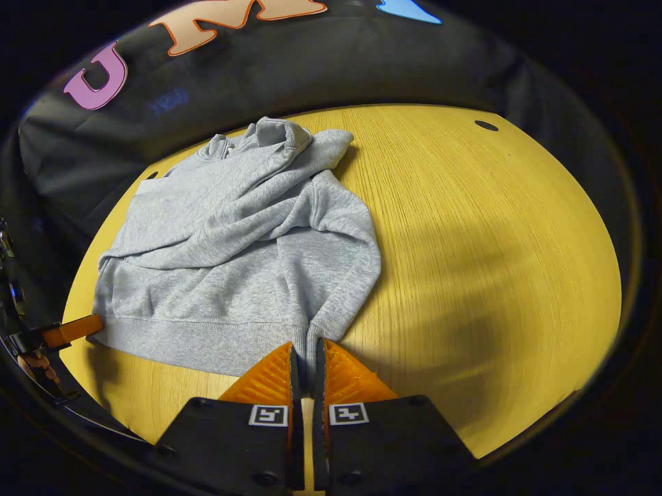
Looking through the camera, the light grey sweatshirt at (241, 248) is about 18.9 cm away.
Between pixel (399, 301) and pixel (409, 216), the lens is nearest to pixel (399, 301).
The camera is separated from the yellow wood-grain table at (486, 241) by 17.8 cm.
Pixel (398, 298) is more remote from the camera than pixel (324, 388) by 8.3 cm.
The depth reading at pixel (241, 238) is 18.5 cm.
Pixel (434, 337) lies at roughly 14.1 cm from the camera.
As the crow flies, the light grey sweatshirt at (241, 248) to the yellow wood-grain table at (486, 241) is 23.4 cm.
